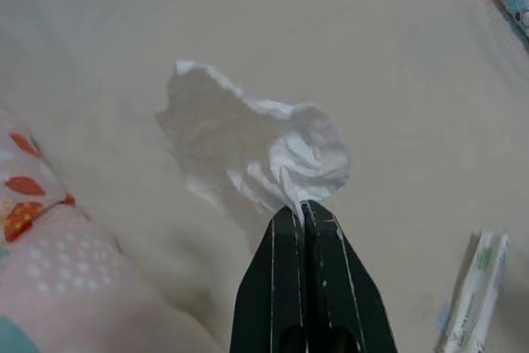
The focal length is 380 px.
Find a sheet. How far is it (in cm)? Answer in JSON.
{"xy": [375, 28], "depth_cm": 56.6}
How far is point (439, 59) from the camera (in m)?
0.523
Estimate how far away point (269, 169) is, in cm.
11.3
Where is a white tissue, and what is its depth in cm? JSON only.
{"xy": [254, 156], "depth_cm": 11.7}
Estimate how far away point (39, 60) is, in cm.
52.7
